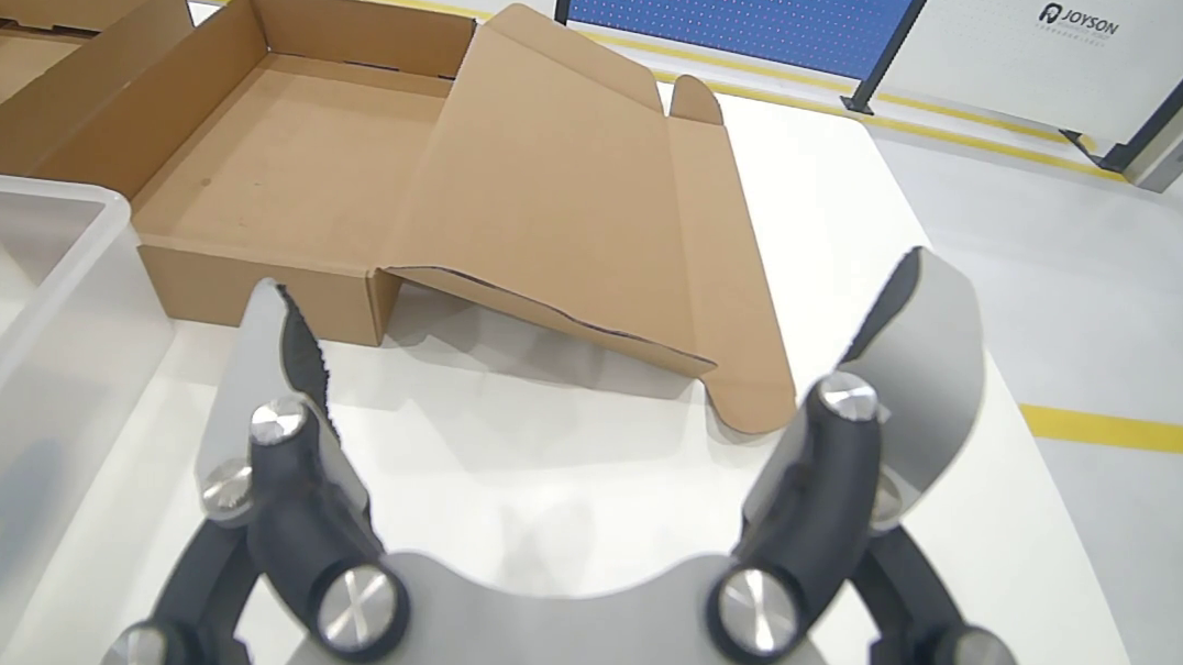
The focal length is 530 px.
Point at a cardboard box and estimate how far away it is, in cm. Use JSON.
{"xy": [308, 143], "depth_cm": 42.7}
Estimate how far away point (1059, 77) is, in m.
2.254
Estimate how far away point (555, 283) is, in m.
0.313
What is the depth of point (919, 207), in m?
1.935
